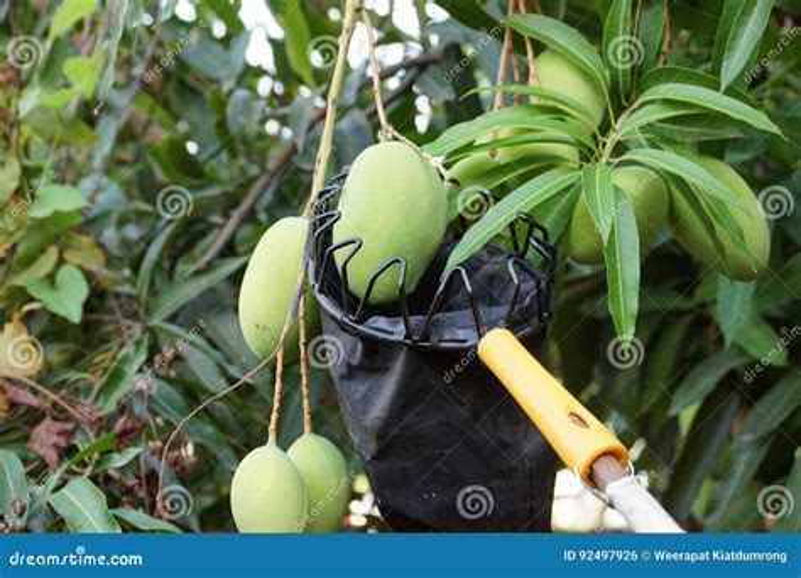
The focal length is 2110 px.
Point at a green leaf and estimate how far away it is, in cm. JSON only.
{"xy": [506, 122], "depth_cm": 153.2}
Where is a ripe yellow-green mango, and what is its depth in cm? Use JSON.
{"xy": [391, 217], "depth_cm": 144.9}
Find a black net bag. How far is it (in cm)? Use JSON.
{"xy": [441, 382], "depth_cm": 139.7}
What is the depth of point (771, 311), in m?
2.04
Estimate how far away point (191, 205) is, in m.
2.24
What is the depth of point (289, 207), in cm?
227.9
